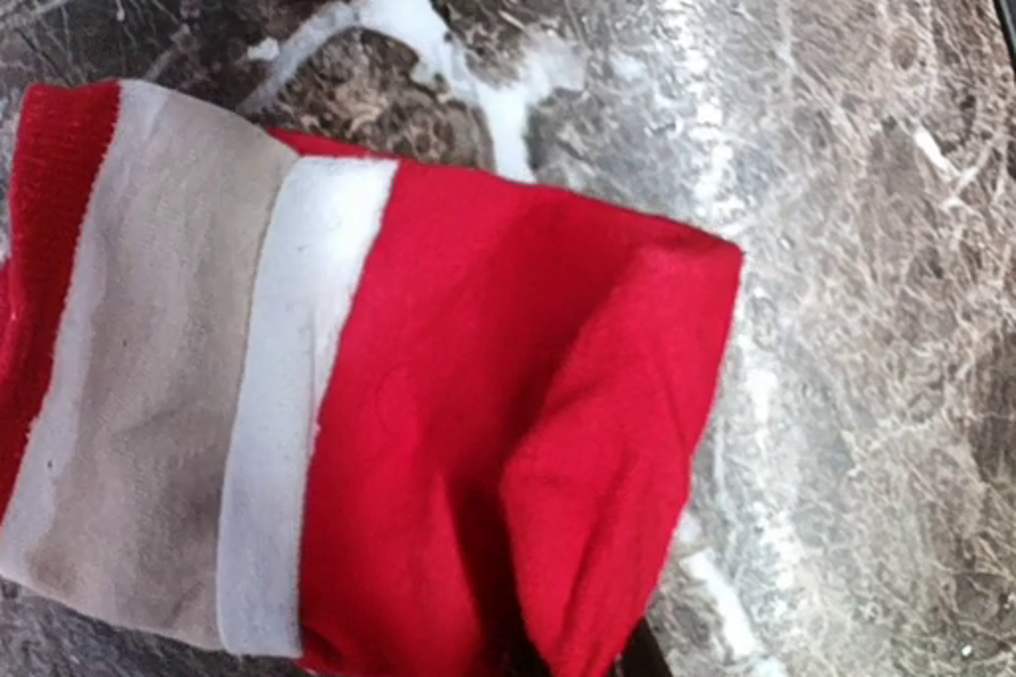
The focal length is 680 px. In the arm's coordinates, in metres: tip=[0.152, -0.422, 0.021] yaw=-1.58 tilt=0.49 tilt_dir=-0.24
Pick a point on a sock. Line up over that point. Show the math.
Sock: pixel (327, 404)
Where the gripper would land: (577, 598)
Error right in the picture ~ -0.033 m
Error up in the picture ~ 0.036 m
Picture right, in the arm's axes = (cos(yaw), sin(yaw)) = (cos(-1.58), sin(-1.58)) = (-0.009, -1.000)
Picture up, in the arm's axes = (-sin(yaw), cos(yaw)) = (1.000, -0.009)
Move = error right * picture right + error up * picture up = -0.033 * (-0.009, -1.000) + 0.036 * (1.000, -0.009) = (0.036, 0.033) m
Goal = tip + move = (0.152, -0.422) + (0.036, 0.033) = (0.188, -0.389) m
Length of the move = sqrt(0.036**2 + 0.033**2) = 0.049 m
Lined up before moving (within 0.02 m)? 0.049 >= 0.02, so no
